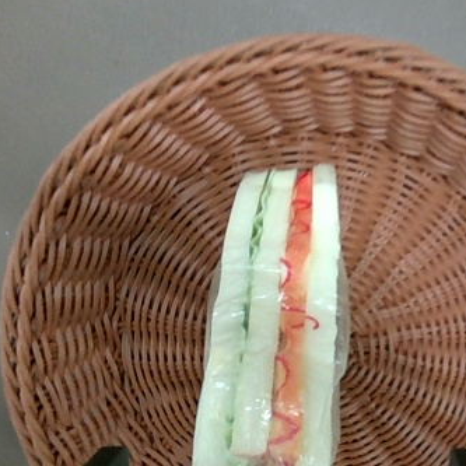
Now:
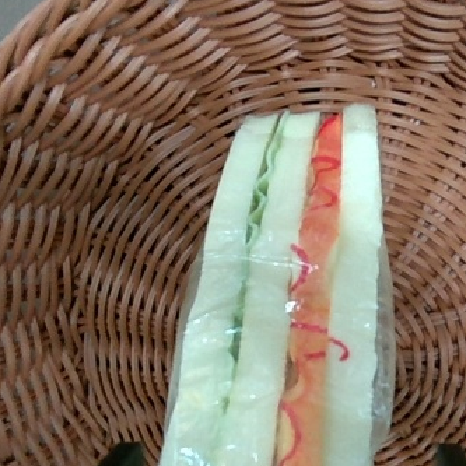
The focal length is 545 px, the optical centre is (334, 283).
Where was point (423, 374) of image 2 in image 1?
[376, 355]
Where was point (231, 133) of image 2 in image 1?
[234, 184]
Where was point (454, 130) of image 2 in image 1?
[391, 179]
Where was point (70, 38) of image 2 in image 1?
[131, 126]
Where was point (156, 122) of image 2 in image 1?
[179, 177]
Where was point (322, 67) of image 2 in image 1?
[298, 137]
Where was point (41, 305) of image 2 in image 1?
[93, 312]
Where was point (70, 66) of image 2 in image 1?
[128, 143]
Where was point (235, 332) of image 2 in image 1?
[245, 313]
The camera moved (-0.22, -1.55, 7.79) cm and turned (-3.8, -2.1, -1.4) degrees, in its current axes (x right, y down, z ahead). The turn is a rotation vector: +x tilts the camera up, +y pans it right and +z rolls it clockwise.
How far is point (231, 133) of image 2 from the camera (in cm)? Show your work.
Match in image 1: (234, 184)
Lens distortion: small
Corrected for the turn = (234, 184) rotated by (3.8, 2.1, 1.4) degrees = (256, 145)
Parallax in x = 256 − 231 = 25 px
Pixels from centre = 256 − 334 = -78 px
Depth = (focal length × move right − pixels from centre × move ahead) / parallax = (545 × (-0.22) − (-78) × 7.79) / 25 = (-119.9 − (-607.62)) / 25 = 487.72 / 25 = 19.5 cm
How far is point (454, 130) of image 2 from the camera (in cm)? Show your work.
Match in image 1: (391, 179)
Lens distortion: small
Corrected for the turn = (391, 179) rotated by (3.8, 2.1, 1.4) degrees = (415, 142)
Parallax in x = 415 − 454 = -39 px
Pixels from centre = 415 − 334 = 81 px
Depth = (focal length × move right − pixels from centre × move ahead) / parallax = (545 × (-0.22) − 81 × 7.79) / (-39) = (-119.9 − 630.99) / (-39) = -750.89 / (-39) = 19.3 cm
